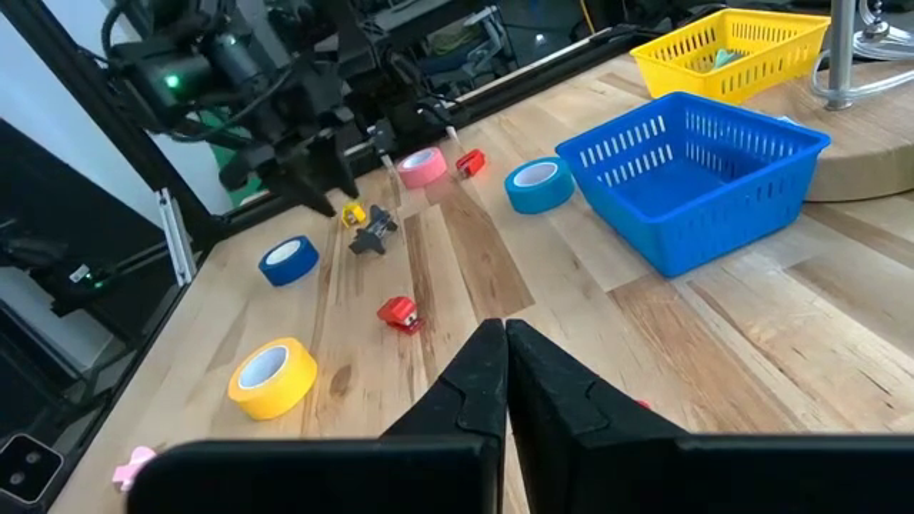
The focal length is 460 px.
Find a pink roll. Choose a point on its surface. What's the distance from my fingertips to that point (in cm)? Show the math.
Where the fingertips would meet: pixel (508, 336), depth ≈ 10.9 cm
Pink roll: pixel (423, 166), depth ≈ 58.3 cm
Forward = object depth − fingertip depth = 58.3 − 10.9 = 47.4 cm
Right of the fingertips ≈ -6.2 cm
Down from the fingertips ≈ -13.5 cm
Total distance = √(forward² + right² + down²) = √(47.4² + (-6.2)² + (-13.5)²) = 49.7 cm
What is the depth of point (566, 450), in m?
0.061
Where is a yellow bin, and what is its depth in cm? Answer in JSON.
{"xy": [667, 64], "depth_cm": 44.1}
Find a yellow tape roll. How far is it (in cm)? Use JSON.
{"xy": [274, 376], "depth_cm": 33.0}
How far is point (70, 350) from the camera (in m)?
2.716
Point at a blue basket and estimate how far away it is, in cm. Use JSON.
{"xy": [693, 170], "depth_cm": 37.2}
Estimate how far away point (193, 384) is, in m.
0.422
